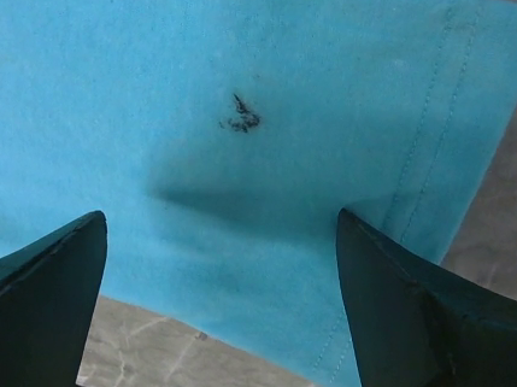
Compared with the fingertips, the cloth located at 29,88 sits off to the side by 67 millimetres left.
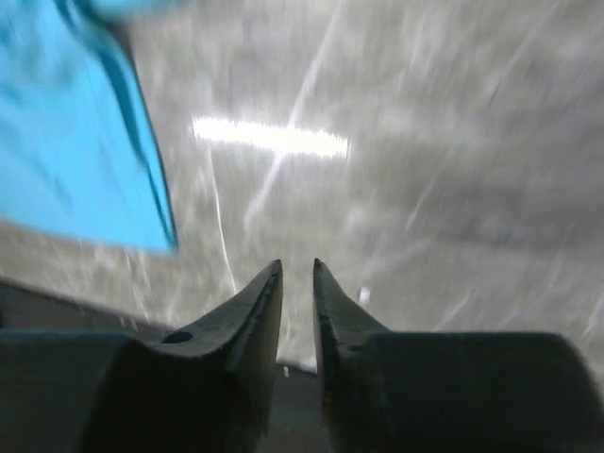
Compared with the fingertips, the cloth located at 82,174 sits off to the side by 146 millimetres left.
